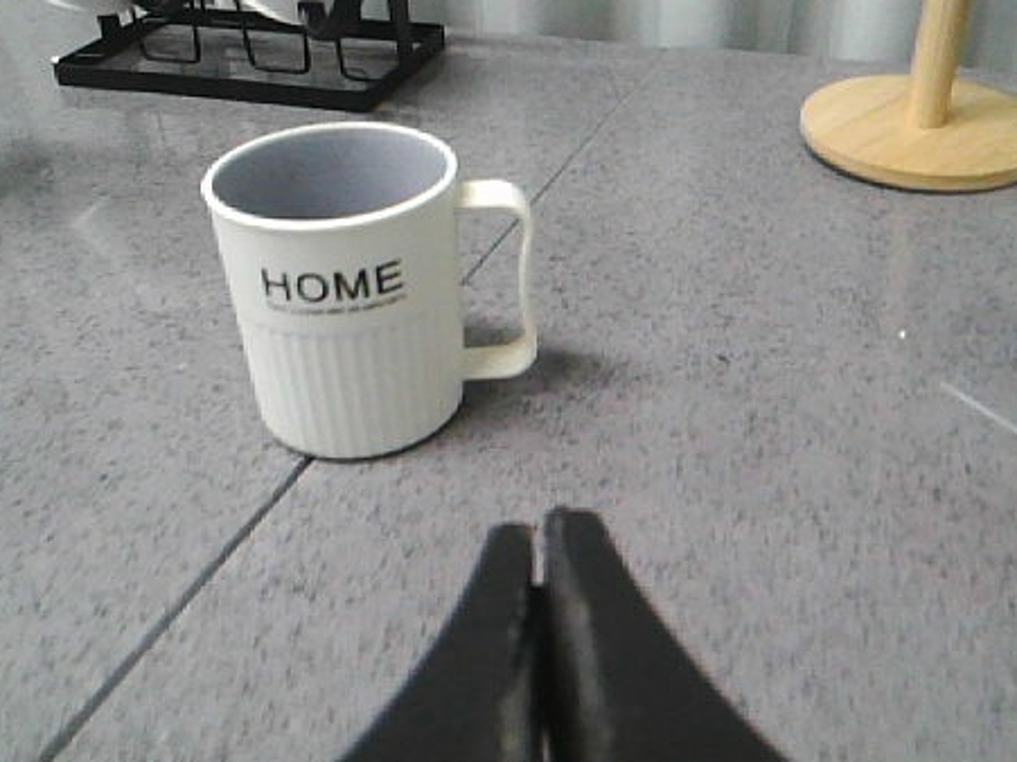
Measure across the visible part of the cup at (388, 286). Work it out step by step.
Physical span ≈ 11.5 cm
Opposite edges: (345, 121), (428, 435)
Span in the image = √((428 - 345)² + (435 - 121)²) = 325 px
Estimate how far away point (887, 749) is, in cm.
28.5
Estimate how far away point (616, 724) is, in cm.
7.6
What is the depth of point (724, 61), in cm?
71.8
